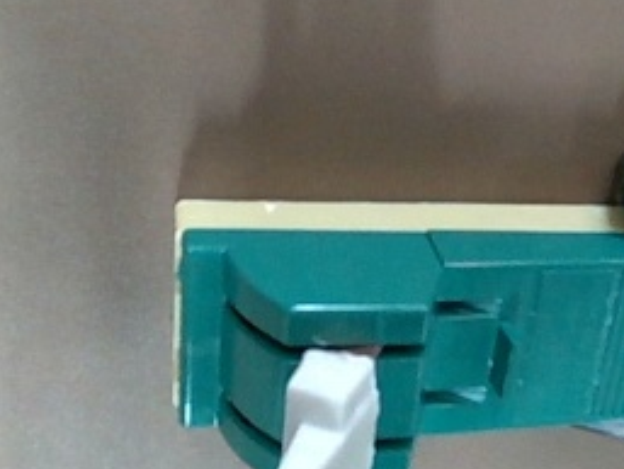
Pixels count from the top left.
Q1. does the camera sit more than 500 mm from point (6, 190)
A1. No

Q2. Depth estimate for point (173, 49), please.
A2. The depth is 194 mm.

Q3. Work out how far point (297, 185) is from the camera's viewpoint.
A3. It's about 211 mm away.

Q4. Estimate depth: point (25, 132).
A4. It's roughly 198 mm from the lens.

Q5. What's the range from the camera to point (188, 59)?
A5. 196 mm, roughly.

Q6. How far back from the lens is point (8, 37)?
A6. I'd say 190 mm.

